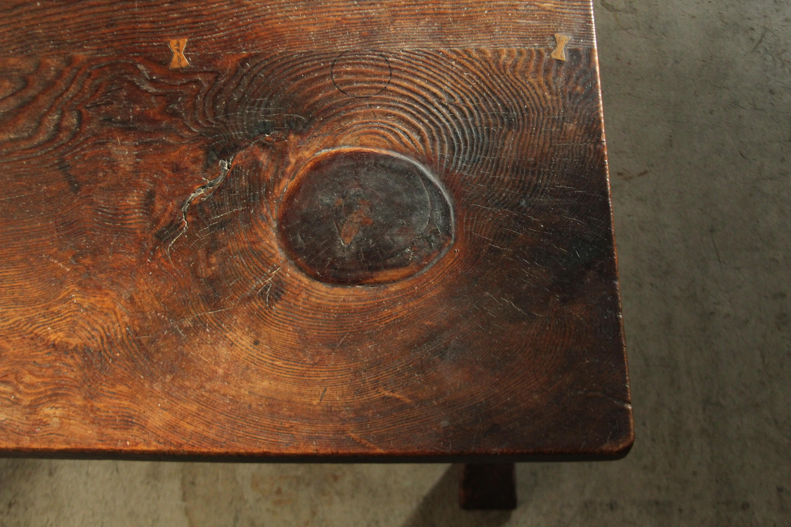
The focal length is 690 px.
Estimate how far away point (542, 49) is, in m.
0.68
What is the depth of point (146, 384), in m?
0.61
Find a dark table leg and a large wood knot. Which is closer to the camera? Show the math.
Dark table leg: at (488, 487), depth ≈ 93.6 cm
Large wood knot: at (365, 217), depth ≈ 64.5 cm
Depths: 64.5 < 93.6
Closer: large wood knot
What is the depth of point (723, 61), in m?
1.12
